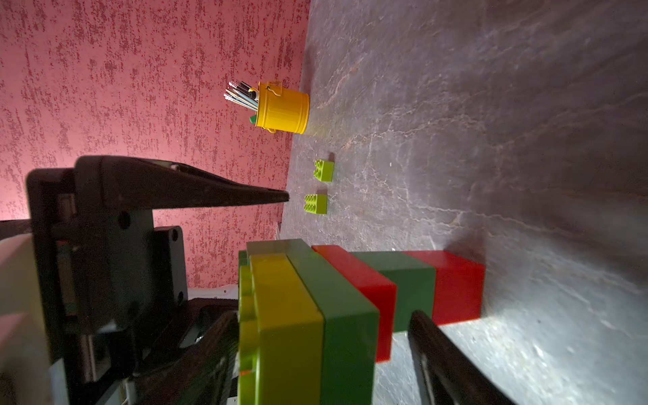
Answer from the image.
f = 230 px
Would the hand remain short of the loose lime brick near (324, 170) following a 0.2 metres forward move along its axis?
A. Yes
B. No
-> A
If I wanted my jaws lined up with the loose lime brick near (324, 170), how far would I slide sideways, in meters?
-> right by 0.003 metres
